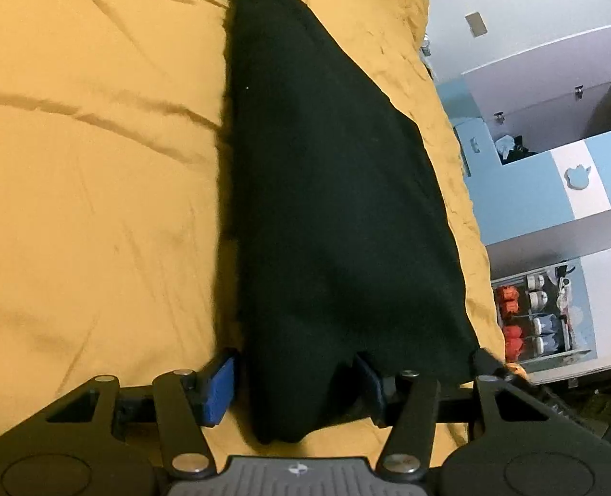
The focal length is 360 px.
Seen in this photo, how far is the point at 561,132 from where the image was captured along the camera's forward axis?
1714 millimetres

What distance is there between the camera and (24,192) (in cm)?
9.8

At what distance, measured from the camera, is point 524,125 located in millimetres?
1756

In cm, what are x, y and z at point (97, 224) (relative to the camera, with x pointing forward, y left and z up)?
(12.0, 7.9, 1.0)

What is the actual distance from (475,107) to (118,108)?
217.2 centimetres

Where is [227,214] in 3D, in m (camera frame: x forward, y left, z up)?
(0.178, 0.040, 0.017)

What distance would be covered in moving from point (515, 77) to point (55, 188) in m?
2.049

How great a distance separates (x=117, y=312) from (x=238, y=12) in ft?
0.792

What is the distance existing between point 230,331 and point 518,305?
191.8 cm

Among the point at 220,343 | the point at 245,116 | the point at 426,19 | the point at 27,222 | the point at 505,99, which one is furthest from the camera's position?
the point at 505,99

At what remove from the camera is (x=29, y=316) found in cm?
8.8

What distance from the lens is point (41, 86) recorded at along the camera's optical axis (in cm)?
11.0

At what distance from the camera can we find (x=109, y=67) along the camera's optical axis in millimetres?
142

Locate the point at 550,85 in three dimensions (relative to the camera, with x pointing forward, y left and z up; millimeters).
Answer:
(1465, -1327, 915)

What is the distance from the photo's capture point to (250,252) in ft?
0.524

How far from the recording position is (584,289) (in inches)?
61.16

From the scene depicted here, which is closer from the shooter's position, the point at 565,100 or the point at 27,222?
the point at 27,222

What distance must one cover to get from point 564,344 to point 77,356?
2.030m

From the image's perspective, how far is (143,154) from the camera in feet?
0.479

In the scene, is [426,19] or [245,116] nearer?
[245,116]

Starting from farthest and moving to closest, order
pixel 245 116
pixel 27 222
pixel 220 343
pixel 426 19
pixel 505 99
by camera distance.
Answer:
1. pixel 505 99
2. pixel 426 19
3. pixel 245 116
4. pixel 220 343
5. pixel 27 222

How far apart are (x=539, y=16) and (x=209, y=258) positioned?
233.6 cm

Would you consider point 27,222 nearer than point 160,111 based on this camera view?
Yes
